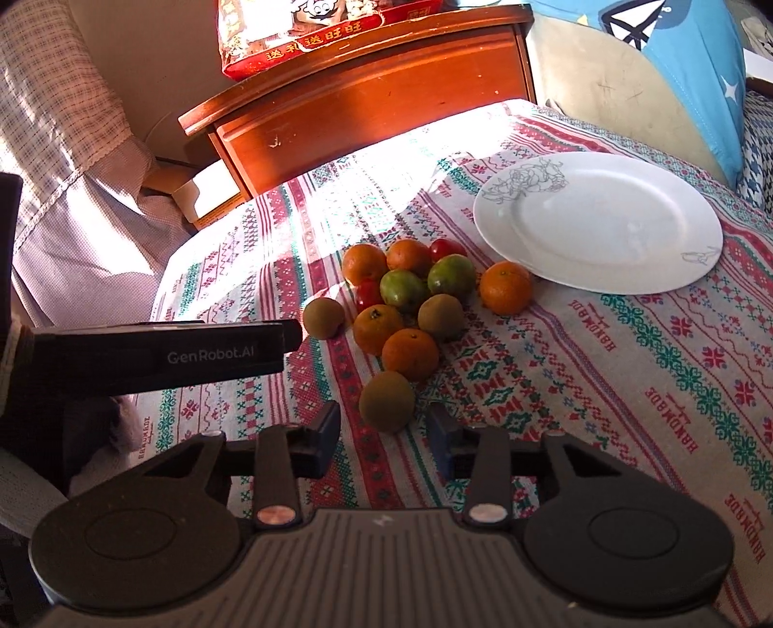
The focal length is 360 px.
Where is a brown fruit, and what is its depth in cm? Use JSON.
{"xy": [386, 399], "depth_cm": 16.8}
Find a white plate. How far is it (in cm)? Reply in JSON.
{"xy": [599, 222], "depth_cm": 22.4}
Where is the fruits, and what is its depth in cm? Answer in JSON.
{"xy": [406, 294], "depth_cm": 21.5}
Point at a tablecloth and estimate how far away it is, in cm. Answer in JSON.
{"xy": [628, 366], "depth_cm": 15.0}
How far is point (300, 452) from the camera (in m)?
0.090
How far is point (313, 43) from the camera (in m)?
0.472
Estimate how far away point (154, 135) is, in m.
0.638
